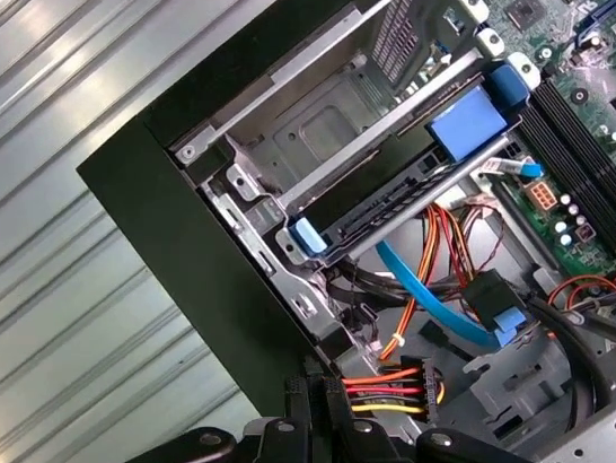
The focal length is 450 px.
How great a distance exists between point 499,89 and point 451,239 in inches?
4.85

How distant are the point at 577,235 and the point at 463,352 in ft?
0.384

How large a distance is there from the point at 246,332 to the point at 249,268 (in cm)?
2.6

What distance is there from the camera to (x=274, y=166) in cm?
34.4

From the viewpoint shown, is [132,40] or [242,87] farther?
[132,40]

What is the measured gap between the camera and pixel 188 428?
364 millimetres

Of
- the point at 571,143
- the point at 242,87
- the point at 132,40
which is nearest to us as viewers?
the point at 242,87

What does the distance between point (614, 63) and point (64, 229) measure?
0.437m

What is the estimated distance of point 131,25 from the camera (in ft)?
1.145

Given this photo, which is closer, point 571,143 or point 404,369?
point 404,369

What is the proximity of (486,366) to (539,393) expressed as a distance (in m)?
0.078

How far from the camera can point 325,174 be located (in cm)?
19.5

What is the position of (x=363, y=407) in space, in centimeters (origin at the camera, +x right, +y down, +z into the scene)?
(2.1, 6.7, 17.2)

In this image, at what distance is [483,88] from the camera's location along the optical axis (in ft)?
0.622

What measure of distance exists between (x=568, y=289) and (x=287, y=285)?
9.83 inches

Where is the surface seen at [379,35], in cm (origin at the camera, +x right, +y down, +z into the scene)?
(4.5, -12.4, 28.1)

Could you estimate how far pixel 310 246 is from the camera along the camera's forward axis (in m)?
0.187

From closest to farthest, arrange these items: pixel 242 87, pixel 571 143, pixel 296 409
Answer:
pixel 296 409
pixel 242 87
pixel 571 143

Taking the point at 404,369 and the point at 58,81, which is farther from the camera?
the point at 58,81

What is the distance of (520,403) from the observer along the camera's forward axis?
0.338m

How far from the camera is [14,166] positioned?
0.358 m

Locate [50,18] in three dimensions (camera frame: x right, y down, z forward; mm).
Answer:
(-211, -174, 349)

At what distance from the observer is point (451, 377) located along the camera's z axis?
0.348 m
